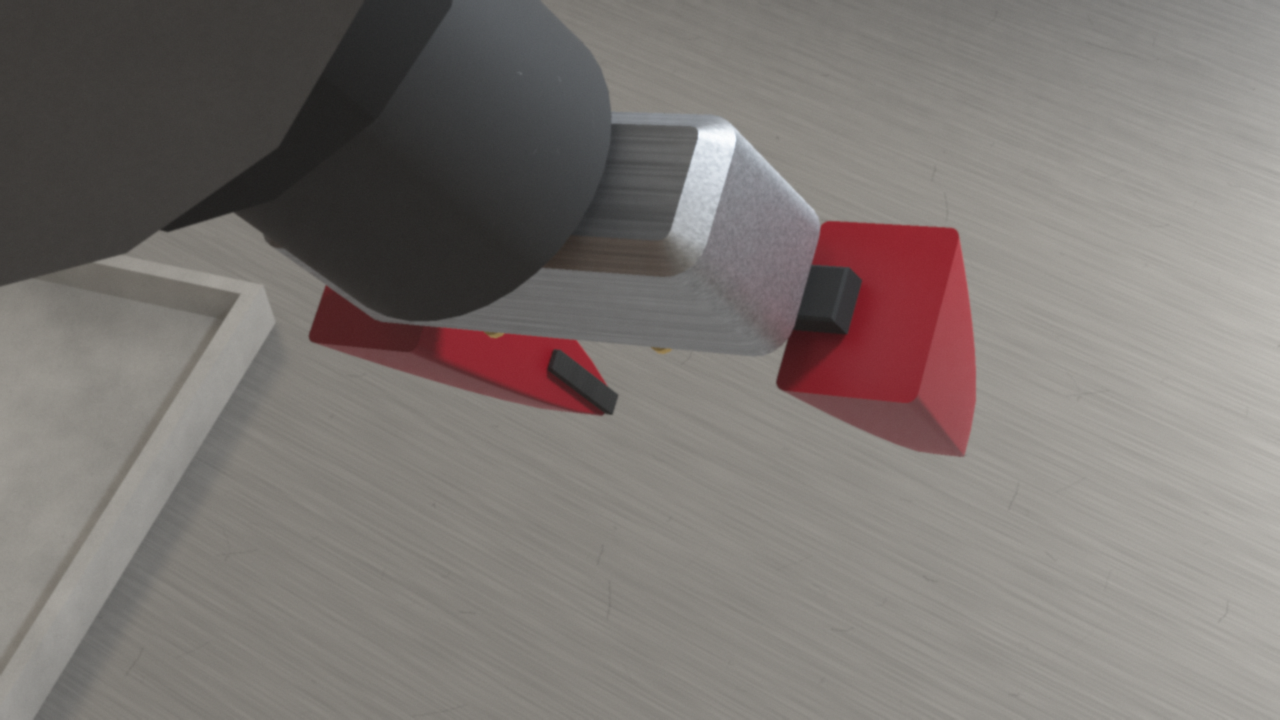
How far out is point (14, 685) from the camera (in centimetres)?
77.9

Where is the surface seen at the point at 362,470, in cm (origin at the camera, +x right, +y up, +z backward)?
(-9.8, -3.9, -85.0)

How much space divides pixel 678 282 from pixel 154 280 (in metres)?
0.58

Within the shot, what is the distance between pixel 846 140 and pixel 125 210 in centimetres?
68.5

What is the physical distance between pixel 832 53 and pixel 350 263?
2.116 feet

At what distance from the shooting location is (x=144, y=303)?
0.91 m

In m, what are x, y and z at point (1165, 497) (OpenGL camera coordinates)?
(0.176, -0.046, -0.803)

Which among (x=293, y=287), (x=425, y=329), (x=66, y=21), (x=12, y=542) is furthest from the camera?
(x=293, y=287)

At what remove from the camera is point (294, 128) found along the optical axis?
0.30 meters

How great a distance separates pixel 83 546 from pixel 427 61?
20.87 inches

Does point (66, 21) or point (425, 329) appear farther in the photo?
point (425, 329)

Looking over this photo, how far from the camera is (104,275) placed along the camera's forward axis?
90.9 cm

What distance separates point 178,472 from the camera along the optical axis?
854 mm

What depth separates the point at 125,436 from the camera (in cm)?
86.9

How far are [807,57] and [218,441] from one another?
11.26 inches

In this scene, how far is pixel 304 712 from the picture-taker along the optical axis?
784 mm

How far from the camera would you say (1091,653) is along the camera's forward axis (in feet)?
2.51

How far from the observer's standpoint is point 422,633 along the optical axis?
0.80 metres

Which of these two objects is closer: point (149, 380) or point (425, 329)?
point (425, 329)

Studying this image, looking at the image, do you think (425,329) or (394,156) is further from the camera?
(425,329)

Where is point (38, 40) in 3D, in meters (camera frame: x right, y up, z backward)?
(-0.062, 0.033, -0.247)

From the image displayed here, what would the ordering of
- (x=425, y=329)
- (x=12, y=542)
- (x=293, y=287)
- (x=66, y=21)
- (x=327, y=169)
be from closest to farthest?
(x=66, y=21) → (x=327, y=169) → (x=425, y=329) → (x=12, y=542) → (x=293, y=287)
